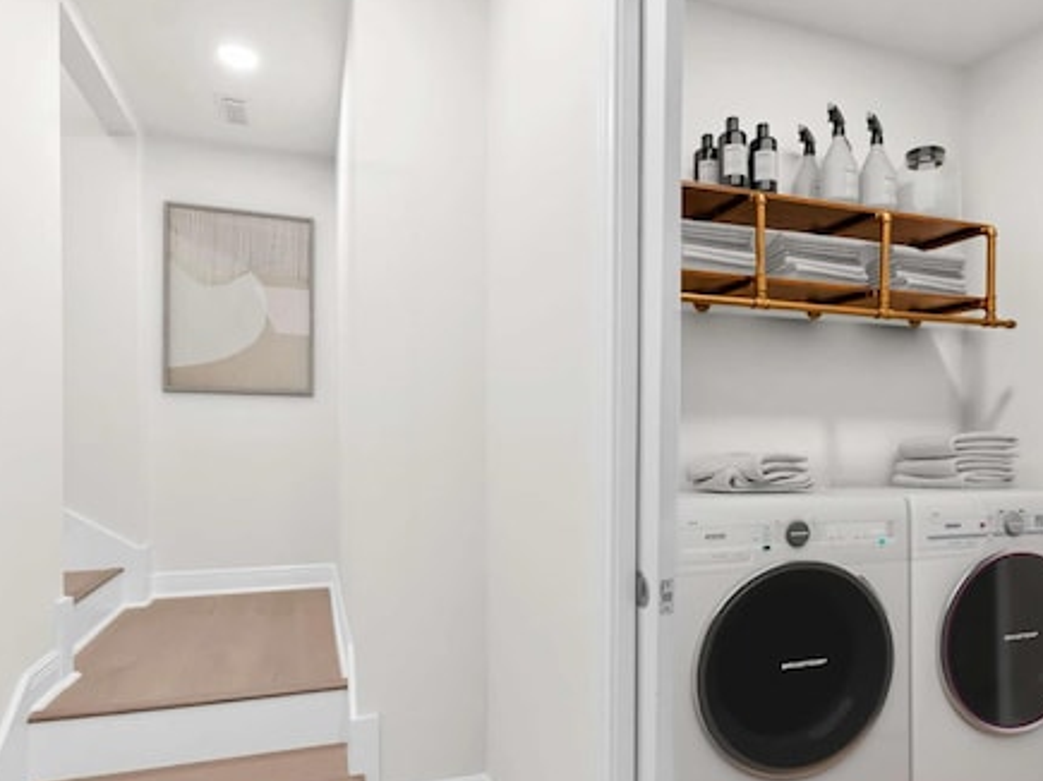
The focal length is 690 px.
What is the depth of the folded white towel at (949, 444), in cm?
222.9
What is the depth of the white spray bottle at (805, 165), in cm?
220.3
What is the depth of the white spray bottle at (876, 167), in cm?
220.7
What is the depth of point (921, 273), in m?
2.242
